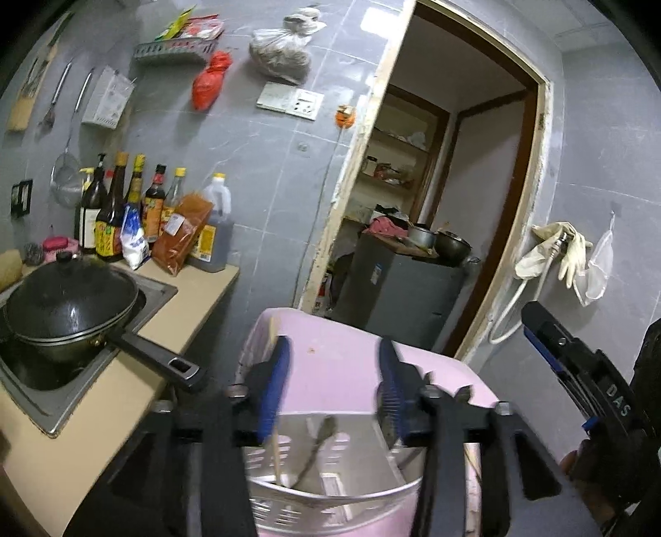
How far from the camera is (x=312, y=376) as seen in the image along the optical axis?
371 millimetres

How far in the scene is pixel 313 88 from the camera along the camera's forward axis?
56.1 cm

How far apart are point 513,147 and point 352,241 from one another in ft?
4.63

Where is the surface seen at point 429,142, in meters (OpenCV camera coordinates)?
(0.817, -1.143, 1.800)

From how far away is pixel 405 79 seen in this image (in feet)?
5.05

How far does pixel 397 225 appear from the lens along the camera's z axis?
1847mm

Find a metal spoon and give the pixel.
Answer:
(318,446)

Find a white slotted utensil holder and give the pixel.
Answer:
(326, 492)

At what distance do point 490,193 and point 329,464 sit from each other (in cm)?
148.2

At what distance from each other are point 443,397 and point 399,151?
220.6cm

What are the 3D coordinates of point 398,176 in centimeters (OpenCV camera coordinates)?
(55.4, -85.3, 193.9)

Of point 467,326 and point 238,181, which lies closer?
point 238,181

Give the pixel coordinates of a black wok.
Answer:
(70, 302)

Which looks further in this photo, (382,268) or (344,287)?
(344,287)

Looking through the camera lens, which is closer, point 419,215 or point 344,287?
point 344,287

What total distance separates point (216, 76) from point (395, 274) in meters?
1.07

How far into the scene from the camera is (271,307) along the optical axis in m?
0.77

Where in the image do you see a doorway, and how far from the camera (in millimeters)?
[434, 207], 1815 millimeters

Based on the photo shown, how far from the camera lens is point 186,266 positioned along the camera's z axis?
1.947ft

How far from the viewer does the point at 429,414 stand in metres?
0.07

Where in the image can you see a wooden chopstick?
[275, 450]

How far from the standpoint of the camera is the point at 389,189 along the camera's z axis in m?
2.00
